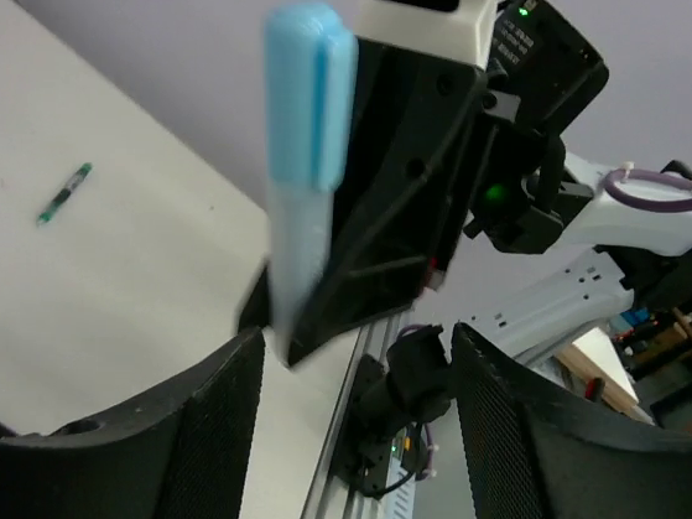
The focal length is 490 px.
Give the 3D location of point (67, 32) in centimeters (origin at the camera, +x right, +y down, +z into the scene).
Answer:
(-43.4, -35.3, 77.1)

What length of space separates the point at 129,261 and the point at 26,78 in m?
0.289

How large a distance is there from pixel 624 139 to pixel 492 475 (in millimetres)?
703

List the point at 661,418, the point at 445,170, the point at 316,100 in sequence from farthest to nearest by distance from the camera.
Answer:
the point at 661,418, the point at 445,170, the point at 316,100

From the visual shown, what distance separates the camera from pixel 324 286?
15.5cm

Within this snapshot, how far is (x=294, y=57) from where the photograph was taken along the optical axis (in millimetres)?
100

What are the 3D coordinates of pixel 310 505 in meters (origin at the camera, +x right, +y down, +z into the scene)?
(-0.035, 0.240, 0.466)

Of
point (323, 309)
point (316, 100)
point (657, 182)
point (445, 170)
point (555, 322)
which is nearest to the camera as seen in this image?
point (316, 100)

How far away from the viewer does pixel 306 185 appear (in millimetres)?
122

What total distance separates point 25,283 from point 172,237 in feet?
0.604

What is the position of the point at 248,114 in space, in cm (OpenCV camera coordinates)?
(-15.3, -22.7, 77.1)

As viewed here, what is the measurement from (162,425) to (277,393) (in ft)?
1.563

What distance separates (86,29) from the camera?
0.763 meters

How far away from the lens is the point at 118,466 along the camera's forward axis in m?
0.062

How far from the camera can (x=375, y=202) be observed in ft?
0.557

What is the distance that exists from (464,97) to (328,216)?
71 mm

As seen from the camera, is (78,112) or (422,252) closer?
(422,252)

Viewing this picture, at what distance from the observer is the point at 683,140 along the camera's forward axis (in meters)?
0.652

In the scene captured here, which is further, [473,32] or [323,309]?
[473,32]

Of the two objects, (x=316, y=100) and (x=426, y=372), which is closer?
(x=316, y=100)

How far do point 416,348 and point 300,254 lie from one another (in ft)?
1.327

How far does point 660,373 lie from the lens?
404.4 cm

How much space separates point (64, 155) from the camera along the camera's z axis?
56.4cm
